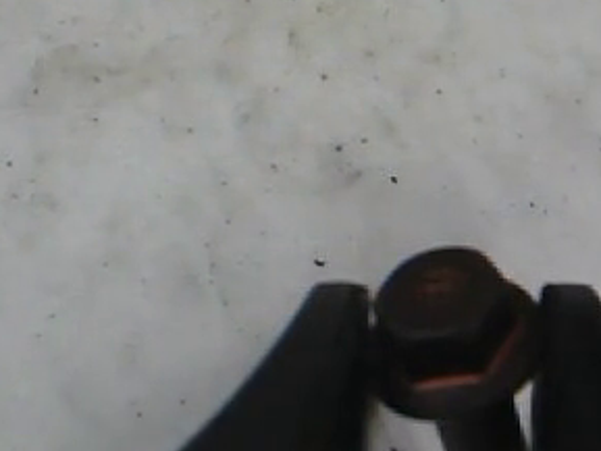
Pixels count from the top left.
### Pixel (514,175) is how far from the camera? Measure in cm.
Maybe 22.0 centimeters.

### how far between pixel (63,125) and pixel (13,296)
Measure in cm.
Approximately 3.5 centimeters.

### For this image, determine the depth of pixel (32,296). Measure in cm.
20.3 centimeters or so.

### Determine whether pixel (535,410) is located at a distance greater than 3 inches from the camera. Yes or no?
Yes.

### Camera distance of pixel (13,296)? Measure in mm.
That's 202 millimeters.

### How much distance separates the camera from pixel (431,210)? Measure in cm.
Its depth is about 21.6 centimeters.

